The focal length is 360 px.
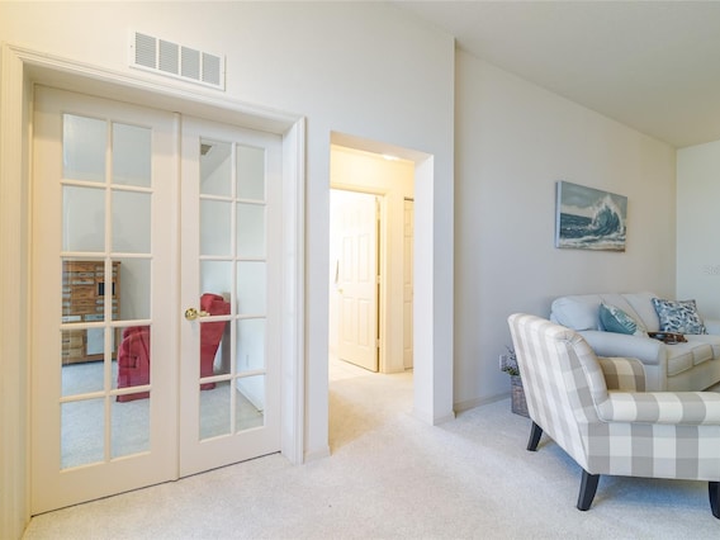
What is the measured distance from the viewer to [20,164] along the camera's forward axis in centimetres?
143

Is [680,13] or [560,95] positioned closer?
[680,13]

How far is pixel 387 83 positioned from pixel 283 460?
2506 millimetres

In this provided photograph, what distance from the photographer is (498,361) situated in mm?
3246

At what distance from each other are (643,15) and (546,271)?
2057 millimetres

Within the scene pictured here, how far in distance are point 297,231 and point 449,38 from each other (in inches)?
78.0

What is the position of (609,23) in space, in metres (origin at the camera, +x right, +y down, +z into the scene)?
(1.77, -1.76, 2.66)

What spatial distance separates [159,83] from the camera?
1.69m

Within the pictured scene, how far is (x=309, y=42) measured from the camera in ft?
6.99

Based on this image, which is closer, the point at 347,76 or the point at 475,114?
the point at 347,76

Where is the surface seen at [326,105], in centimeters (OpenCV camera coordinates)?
(-21, -100, 219)

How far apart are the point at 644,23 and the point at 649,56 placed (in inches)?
20.8

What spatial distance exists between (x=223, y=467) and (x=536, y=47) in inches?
148

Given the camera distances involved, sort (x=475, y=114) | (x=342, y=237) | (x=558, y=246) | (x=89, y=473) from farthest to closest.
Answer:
1. (x=342, y=237)
2. (x=558, y=246)
3. (x=475, y=114)
4. (x=89, y=473)

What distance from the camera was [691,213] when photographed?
5136mm

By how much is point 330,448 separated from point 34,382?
1596 mm

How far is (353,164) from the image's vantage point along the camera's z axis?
3858 millimetres

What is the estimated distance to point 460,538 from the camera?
1.55m

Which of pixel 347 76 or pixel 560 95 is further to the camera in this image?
pixel 560 95

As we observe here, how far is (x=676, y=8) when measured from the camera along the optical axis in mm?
2500

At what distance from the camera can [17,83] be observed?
140 cm

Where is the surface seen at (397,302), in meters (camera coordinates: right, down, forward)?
(0.43, 0.38, 4.22)

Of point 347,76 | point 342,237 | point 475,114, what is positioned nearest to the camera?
point 347,76
